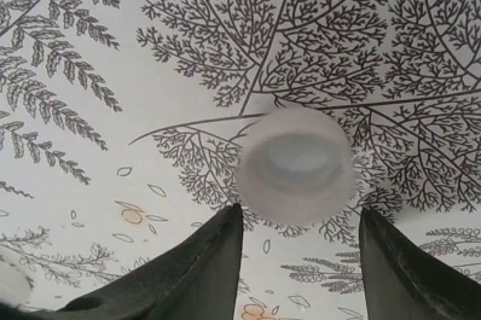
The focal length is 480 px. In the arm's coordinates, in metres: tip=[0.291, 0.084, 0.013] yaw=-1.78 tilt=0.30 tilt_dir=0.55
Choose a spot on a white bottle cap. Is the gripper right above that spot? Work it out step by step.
White bottle cap: pixel (295, 173)
Going straight down, the gripper lands at: (298, 217)
Gap right in the picture ≈ -0.002 m
Gap up in the picture ≈ 0.015 m
Picture right, in the arm's axes = (cos(yaw), sin(yaw)) = (cos(-1.78), sin(-1.78)) = (-0.208, -0.978)
Picture up, in the arm's axes = (-sin(yaw), cos(yaw)) = (0.978, -0.208)
Move = gap right * picture right + gap up * picture up = -0.002 * (-0.208, -0.978) + 0.015 * (0.978, -0.208) = (0.015, -0.001) m
Target = tip + move = (0.291, 0.084) + (0.015, -0.001) = (0.306, 0.083) m
Length of the move = sqrt(0.015^2 + (-0.001)^2) = 0.015 m
Lined up (within 0.02 m)? 0.015 < 0.02, so yes
